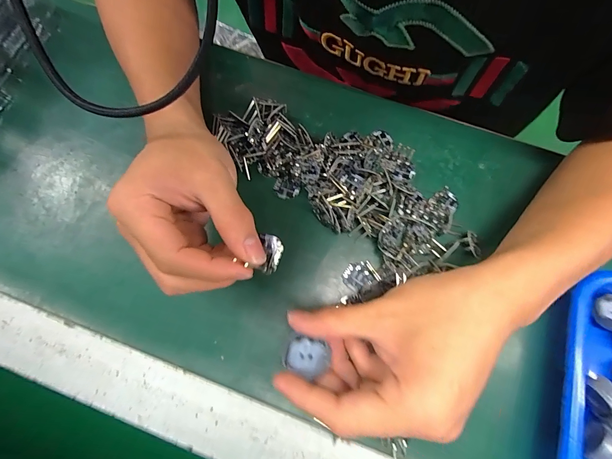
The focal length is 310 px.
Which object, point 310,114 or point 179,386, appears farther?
point 310,114

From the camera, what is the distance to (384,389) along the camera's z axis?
0.485 feet

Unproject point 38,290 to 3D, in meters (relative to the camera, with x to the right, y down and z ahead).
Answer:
(-0.229, 0.052, 0.269)

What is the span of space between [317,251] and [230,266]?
0.12 meters

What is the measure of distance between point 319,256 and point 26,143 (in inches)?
11.90

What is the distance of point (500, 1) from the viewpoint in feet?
0.61

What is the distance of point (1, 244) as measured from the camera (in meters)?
0.28

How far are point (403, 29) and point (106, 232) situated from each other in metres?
0.29

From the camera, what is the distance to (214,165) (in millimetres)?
184

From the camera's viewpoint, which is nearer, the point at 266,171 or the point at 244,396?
the point at 244,396

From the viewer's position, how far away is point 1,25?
0.29m

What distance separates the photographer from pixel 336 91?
30.9 cm

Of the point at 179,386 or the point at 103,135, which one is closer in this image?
the point at 179,386

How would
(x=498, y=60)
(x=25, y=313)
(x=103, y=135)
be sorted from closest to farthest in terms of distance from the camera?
(x=498, y=60)
(x=25, y=313)
(x=103, y=135)

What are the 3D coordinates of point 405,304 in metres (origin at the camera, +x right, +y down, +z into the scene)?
(0.053, 0.040, 0.168)

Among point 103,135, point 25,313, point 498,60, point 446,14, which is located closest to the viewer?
point 446,14

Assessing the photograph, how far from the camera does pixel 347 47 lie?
26.3 centimetres

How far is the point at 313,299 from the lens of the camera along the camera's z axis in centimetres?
26.5

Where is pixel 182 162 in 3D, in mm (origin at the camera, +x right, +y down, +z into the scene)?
(-71, -38, 180)

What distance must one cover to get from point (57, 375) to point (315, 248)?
0.24 m

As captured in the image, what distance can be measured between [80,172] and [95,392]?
19.4 cm

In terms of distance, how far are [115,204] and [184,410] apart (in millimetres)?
175

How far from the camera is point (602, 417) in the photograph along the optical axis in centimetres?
22.7
